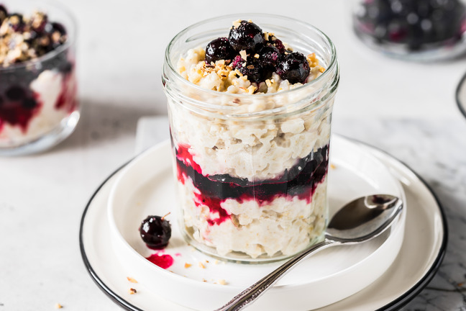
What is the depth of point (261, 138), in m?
0.720
